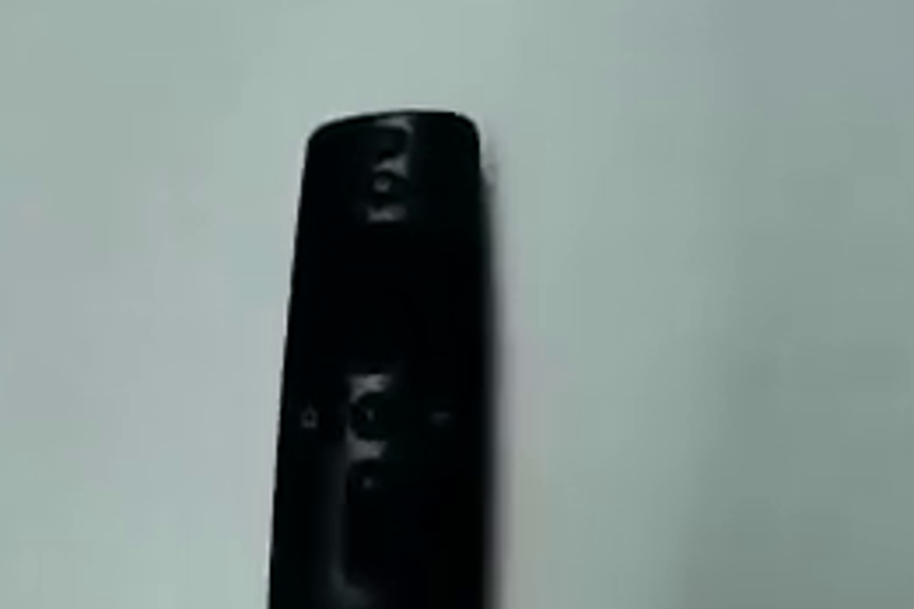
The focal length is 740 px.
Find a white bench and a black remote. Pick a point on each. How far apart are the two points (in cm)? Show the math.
White bench: pixel (905, 302), depth ~ 13.5 cm
Black remote: pixel (376, 498), depth ~ 11.9 cm
Difference in the image plane ~ 12.4 cm
Depth difference = 13.5 - 11.9 = 1.6 cm
Distance = sqrt(difference in the image plane**2 + depth difference**2) = sqrt(12.4**2 + 1.6**2) = 12.5 cm
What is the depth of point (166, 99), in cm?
17.8
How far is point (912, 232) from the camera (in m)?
0.139
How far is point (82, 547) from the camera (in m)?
0.147
